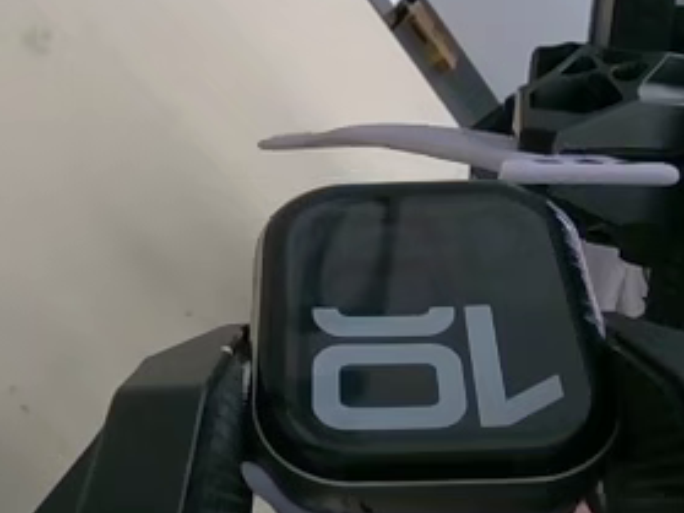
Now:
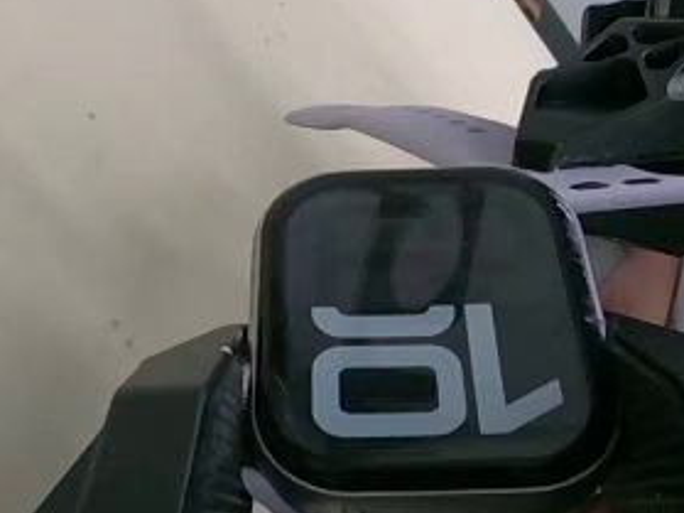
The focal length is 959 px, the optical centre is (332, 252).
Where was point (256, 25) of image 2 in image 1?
[161, 98]
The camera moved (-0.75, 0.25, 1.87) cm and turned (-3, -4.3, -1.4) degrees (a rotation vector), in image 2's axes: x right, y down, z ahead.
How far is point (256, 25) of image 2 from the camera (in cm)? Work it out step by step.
Same point in image 1: (161, 98)
Lens distortion: small
With the camera's turn undone = (161, 98) rotated by (3, 4.3, 1.4) degrees = (238, 45)
Parallax in y = 45 - 25 = 20 px
Pixels from centre = 45 - 252 = -207 px
Depth = (focal length * move down - pixels from centre * move ahead) / parallax = (959 * 0.25 - (-207) * 1.87) / 20 = (239.75 - (-387.09)) / 20 = 626.84 / 20 = 31.3 cm
